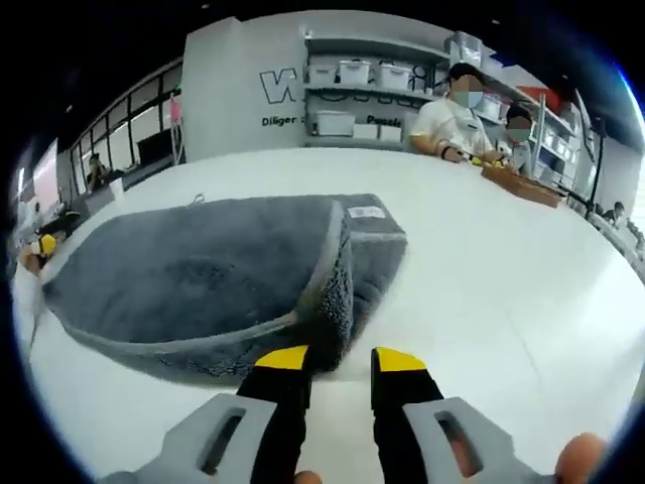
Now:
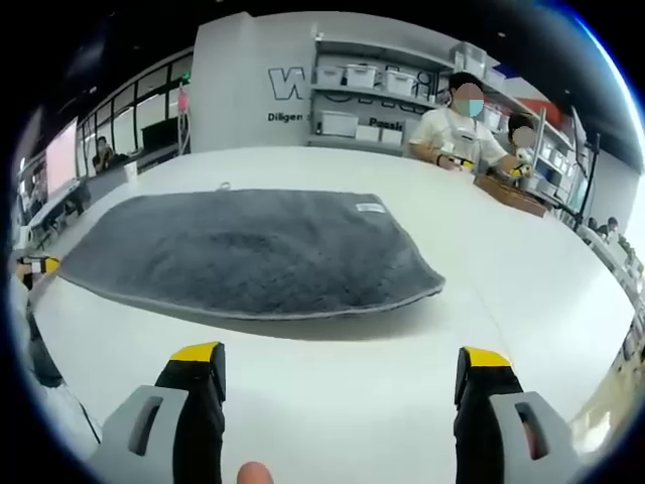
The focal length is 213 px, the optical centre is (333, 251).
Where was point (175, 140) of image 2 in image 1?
[170, 152]
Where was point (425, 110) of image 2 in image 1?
[423, 103]
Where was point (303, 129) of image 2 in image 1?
[299, 131]
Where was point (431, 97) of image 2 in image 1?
[428, 90]
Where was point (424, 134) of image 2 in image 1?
[427, 126]
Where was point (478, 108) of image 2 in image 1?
[477, 98]
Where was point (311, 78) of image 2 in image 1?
[304, 78]
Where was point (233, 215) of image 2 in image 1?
[198, 234]
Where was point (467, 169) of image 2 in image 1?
[474, 161]
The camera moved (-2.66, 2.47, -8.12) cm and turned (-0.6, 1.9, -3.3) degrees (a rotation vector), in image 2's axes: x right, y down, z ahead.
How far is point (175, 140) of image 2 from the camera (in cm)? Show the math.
Same point in image 1: (170, 152)
Lens distortion: too large to triangulate
Estimated depth: about 206.0 cm
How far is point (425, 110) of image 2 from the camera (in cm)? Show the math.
Same point in image 1: (423, 103)
Lens distortion: too large to triangulate
Estimated depth: about 213.4 cm
